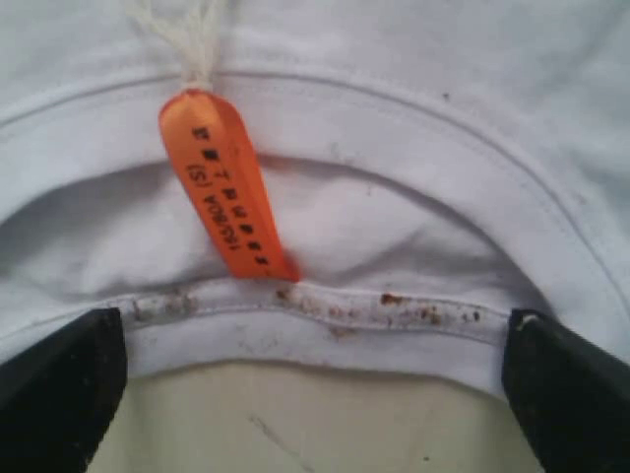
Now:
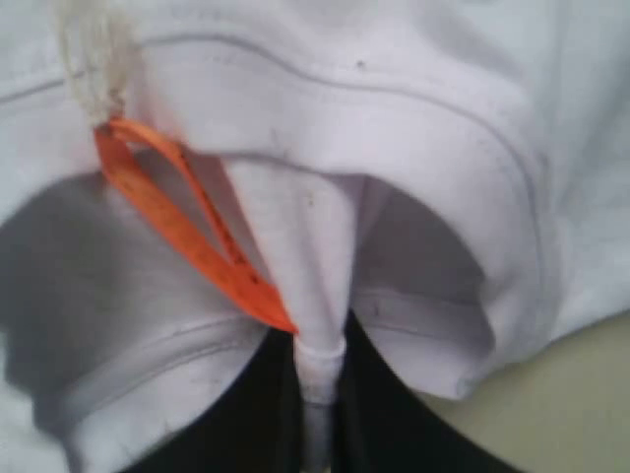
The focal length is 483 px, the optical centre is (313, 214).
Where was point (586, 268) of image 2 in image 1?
out of view
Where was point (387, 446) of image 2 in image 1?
on the gripper
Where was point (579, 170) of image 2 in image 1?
out of view
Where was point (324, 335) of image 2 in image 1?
moved
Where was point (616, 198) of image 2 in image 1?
out of view
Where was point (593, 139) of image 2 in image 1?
out of view
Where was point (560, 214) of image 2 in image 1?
out of view
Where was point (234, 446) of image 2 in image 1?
on the gripper
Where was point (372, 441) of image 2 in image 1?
on the gripper
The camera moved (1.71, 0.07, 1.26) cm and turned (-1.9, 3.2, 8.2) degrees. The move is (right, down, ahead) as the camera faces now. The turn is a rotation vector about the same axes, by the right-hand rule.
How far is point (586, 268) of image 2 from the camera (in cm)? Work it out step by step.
Same point in image 1: out of view, so can't triangulate
Depth ≈ 13.7 cm
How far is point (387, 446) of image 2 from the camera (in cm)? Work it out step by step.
Same point in image 1: it moves with the camera, so can't triangulate
Depth ≈ 6.4 cm
